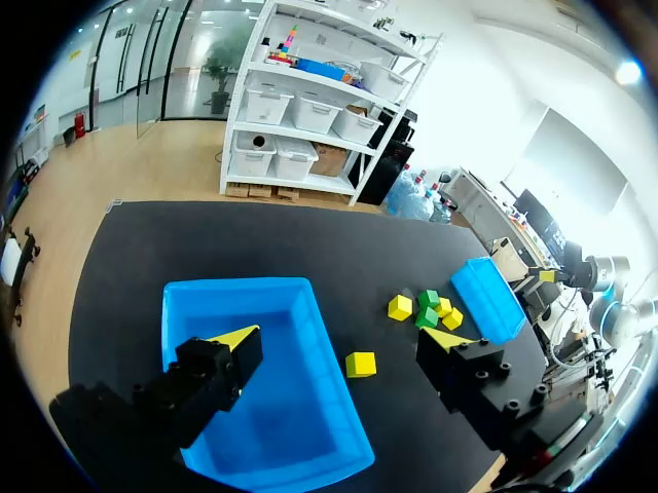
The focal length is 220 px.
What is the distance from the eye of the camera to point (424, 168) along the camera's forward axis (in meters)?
2.509

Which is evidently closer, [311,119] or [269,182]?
[311,119]

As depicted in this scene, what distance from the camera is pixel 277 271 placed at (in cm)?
32.5

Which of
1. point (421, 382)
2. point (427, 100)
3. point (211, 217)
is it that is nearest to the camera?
point (421, 382)

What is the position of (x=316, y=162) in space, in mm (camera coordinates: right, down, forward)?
(-181, -698, 1608)

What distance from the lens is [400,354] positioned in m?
0.308

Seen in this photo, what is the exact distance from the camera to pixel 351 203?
6.075 ft

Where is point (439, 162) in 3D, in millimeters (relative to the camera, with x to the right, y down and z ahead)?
(1334, -1174, 2489)

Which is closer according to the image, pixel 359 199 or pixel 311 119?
pixel 311 119

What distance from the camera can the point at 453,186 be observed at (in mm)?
3048

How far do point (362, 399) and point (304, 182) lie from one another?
1.539 m

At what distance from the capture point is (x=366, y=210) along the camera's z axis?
1.923 metres

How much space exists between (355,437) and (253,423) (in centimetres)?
11.3

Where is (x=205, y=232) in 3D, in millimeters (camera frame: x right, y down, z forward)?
(-225, -31, 313)

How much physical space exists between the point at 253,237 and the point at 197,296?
0.554ft

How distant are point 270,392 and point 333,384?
0.080 m

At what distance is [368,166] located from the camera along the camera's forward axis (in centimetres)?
163.8

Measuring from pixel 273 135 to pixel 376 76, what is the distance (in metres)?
0.868

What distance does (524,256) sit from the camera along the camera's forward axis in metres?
2.021

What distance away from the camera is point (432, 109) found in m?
1.883

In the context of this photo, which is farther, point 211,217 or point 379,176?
point 379,176

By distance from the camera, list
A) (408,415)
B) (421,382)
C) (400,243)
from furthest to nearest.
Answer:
1. (400,243)
2. (421,382)
3. (408,415)

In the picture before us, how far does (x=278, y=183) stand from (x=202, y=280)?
1.415 meters
